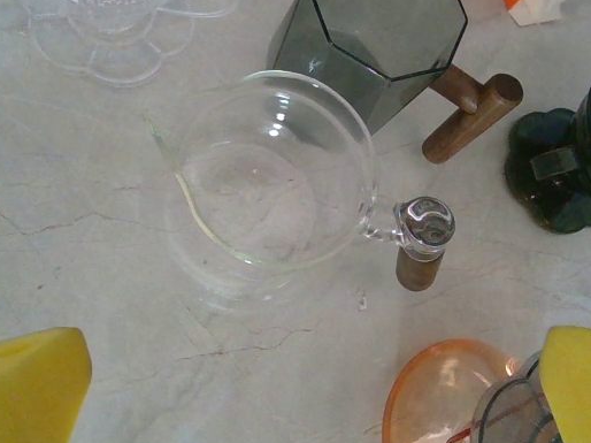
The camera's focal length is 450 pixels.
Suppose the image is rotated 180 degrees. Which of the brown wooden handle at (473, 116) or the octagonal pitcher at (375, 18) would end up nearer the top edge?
The brown wooden handle
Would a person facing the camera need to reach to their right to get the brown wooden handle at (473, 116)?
No
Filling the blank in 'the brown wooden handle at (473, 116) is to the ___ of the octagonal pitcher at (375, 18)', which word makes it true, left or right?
Right
